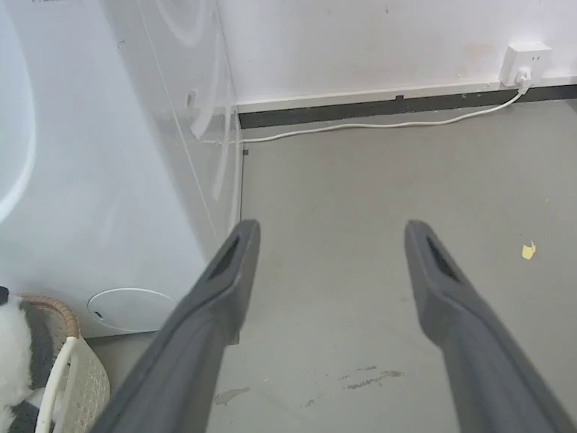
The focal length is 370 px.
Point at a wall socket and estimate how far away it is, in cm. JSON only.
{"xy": [527, 55], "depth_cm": 84.3}
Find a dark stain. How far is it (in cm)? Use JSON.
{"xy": [388, 372], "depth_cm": 50.1}
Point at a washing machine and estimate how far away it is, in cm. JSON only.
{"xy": [43, 128], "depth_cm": 27.4}
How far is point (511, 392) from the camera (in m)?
0.062
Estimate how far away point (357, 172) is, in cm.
79.3
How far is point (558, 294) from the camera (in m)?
0.574
